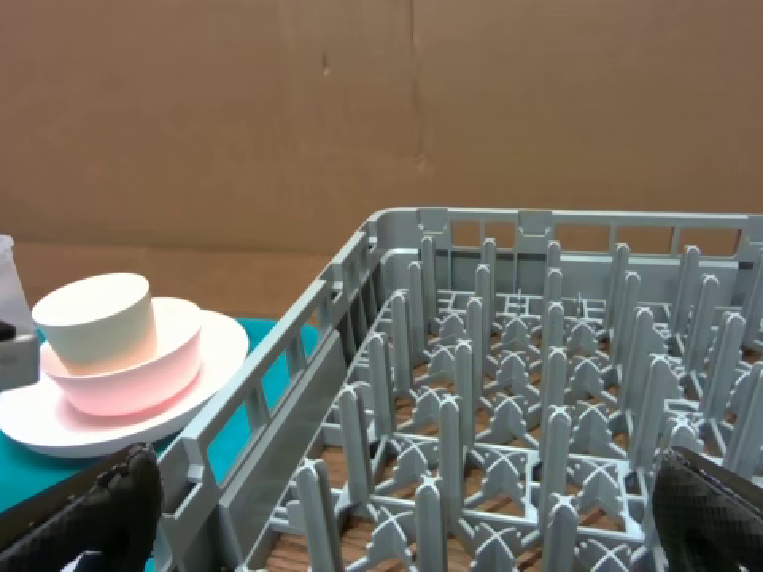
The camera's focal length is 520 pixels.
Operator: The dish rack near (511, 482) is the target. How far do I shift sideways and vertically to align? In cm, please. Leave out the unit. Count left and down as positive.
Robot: (-5.6, 14.1)
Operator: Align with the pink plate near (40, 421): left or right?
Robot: left
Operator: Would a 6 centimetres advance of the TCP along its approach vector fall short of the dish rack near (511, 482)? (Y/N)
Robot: Y.
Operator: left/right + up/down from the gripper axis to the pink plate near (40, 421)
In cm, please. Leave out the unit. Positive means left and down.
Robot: (26.2, 17.0)
